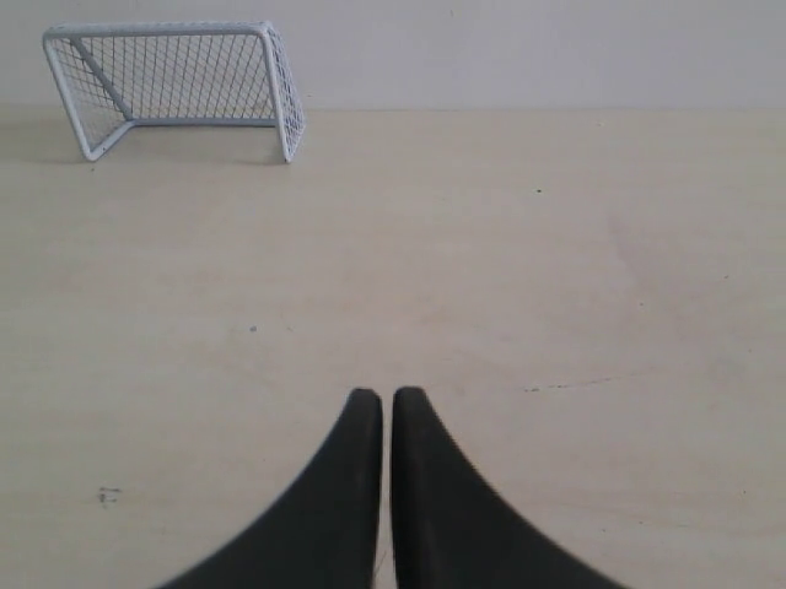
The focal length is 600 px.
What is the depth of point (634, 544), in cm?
26.9
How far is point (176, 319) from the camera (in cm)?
40.5
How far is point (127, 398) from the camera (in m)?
0.351
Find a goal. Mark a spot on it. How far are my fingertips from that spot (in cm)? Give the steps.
Where the fingertips would meet: at (388, 431), depth ~ 12.0 cm
Goal: at (151, 74), depth ~ 65.9 cm
Ahead = object depth - fingertip depth = 65.9 - 12.0 = 53.9 cm
Right of the fingertips ~ -25.8 cm
Down from the fingertips ~ -24.4 cm
Distance = sqrt(ahead**2 + right**2 + down**2) = sqrt(53.9**2 + (-25.8)**2 + (-24.4)**2) = 64.5 cm
